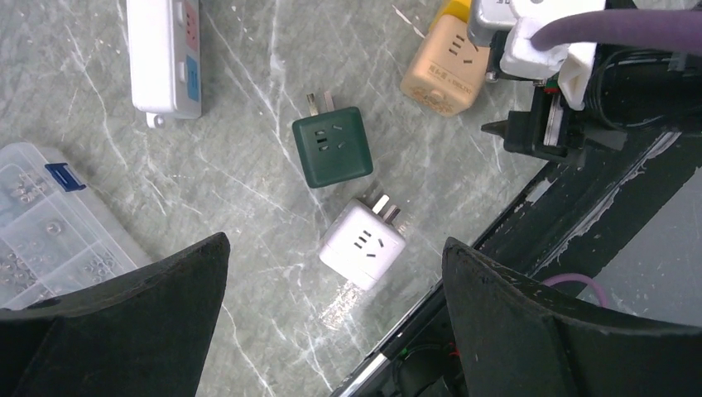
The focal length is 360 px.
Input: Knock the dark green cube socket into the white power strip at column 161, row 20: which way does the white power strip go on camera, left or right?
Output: left
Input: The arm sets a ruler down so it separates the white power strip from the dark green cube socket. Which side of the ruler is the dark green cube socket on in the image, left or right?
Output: right
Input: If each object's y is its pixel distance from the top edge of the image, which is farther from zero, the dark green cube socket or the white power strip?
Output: the dark green cube socket
